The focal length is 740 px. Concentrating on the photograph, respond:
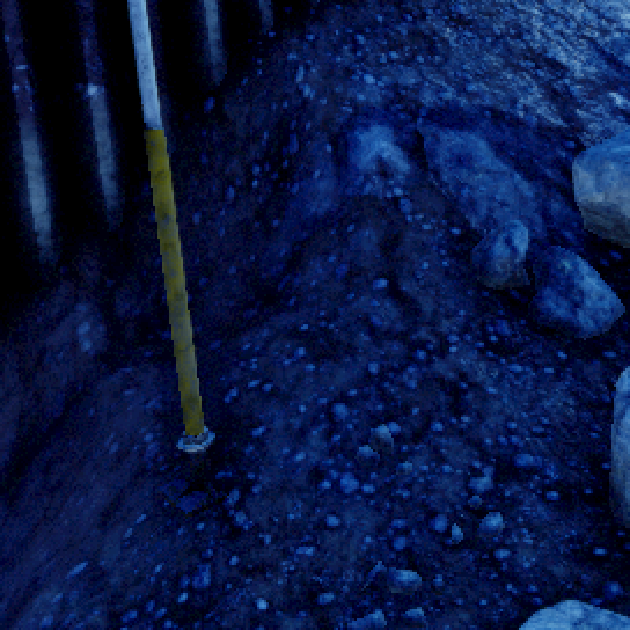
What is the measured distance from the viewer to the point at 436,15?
6.10 metres

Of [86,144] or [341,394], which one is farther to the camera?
[86,144]

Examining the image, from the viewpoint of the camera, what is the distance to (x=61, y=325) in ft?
16.7

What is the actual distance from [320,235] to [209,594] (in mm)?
2365

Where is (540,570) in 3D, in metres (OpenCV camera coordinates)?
(0.86, 0.93, 2.97)

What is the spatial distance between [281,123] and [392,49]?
118 centimetres

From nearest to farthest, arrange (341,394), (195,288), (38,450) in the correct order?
(341,394) < (38,450) < (195,288)

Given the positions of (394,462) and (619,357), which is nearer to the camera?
(394,462)

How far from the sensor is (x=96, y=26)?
5.13 meters

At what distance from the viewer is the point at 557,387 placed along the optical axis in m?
3.84

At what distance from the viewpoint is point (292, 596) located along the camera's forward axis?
3.15 meters

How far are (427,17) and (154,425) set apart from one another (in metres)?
4.07

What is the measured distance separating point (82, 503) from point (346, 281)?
6.10 ft

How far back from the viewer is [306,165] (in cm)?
530

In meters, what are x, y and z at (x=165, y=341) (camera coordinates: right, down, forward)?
(-0.95, 0.13, 4.95)

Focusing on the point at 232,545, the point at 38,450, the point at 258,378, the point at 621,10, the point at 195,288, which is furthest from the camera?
the point at 621,10

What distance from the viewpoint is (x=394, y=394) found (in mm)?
3896

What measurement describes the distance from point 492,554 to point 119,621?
4.98 ft

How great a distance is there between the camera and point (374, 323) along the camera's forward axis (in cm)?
426

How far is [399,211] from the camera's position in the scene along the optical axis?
15.9 feet

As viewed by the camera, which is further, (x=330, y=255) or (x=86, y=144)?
(x=86, y=144)

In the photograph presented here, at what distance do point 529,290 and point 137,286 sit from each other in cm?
266

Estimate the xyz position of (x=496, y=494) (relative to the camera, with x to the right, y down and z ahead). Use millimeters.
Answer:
(799, 748, 3389)
